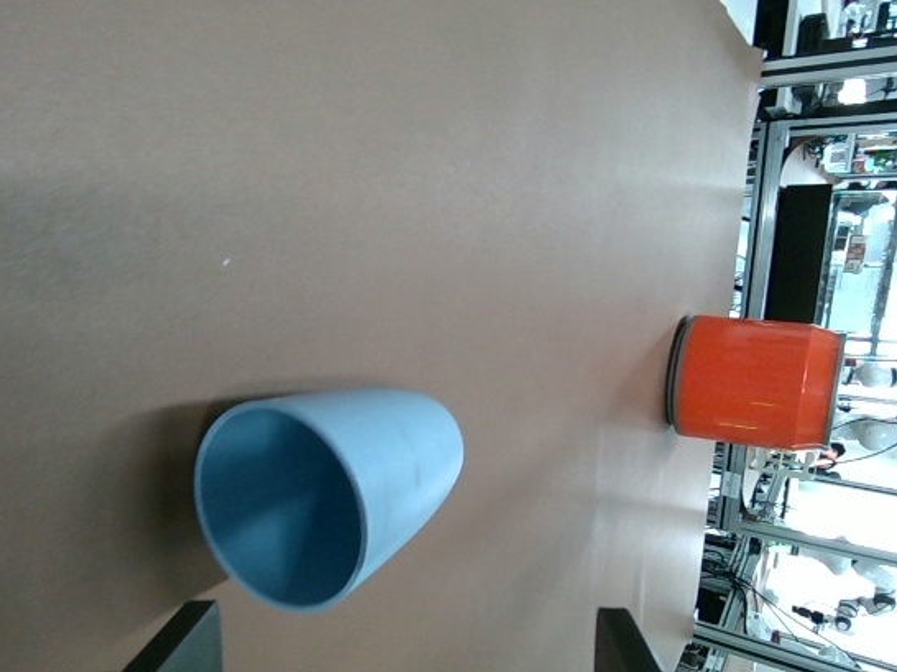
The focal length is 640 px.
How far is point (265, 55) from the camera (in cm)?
24.1
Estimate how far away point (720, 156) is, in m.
0.989
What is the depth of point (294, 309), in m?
0.272
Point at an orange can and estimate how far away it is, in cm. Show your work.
Pixel: (748, 382)
Opposite edges: (745, 444), (762, 320)
Span in the image = √((762 − 745)² + (444 − 320)²) = 125 px
Physical span ≈ 16.6 cm
Distance = focal length × physical span ÷ span in the image = 640 × 16.6 ÷ 125 = 85.0 cm
